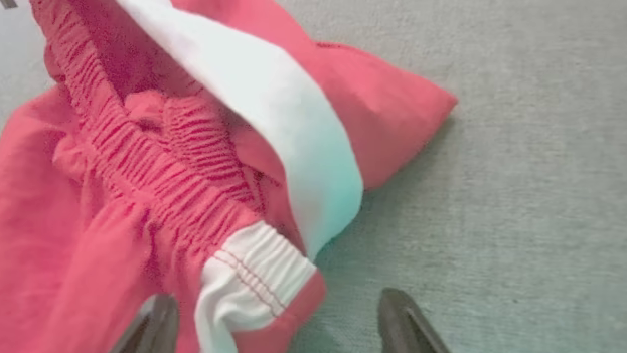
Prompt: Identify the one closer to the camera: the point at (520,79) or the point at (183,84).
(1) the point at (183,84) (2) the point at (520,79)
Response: 1

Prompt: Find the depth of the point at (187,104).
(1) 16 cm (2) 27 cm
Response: 1

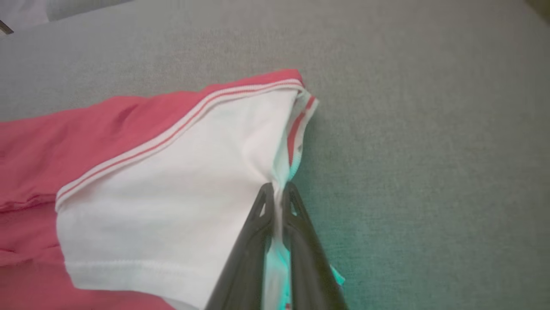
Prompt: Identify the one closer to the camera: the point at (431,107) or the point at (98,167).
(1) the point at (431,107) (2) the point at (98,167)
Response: 2

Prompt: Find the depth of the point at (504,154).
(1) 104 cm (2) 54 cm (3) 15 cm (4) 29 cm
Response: 3

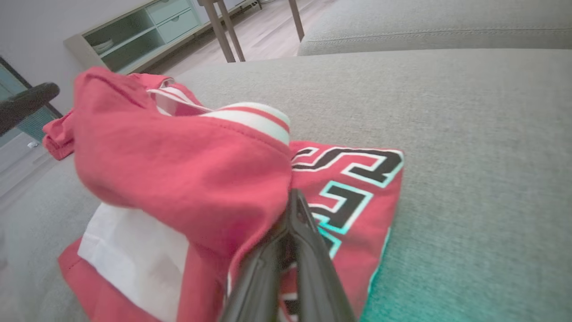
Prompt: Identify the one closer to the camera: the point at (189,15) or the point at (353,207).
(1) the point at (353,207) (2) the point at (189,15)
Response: 1

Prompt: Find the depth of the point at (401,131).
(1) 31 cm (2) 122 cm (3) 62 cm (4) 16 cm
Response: 4

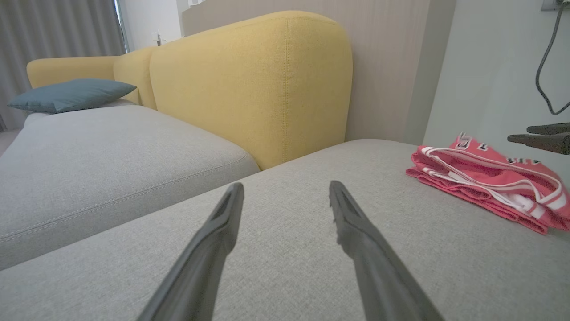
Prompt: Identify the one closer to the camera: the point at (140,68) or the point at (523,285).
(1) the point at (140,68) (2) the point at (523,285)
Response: 2

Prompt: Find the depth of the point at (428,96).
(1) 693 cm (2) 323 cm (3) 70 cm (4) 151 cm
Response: 3

